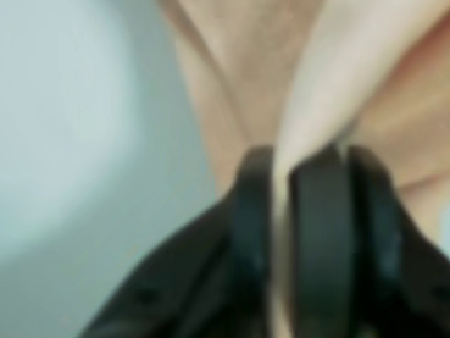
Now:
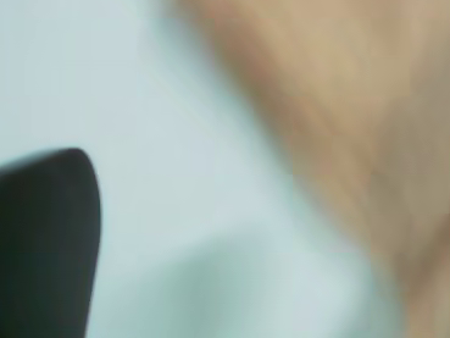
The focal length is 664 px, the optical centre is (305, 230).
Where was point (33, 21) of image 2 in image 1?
out of view
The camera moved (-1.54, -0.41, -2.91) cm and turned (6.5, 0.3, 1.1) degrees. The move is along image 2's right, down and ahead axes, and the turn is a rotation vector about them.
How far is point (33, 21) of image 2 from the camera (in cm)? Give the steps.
Same point in image 1: out of view, so can't triangulate
Depth: about 22.7 cm
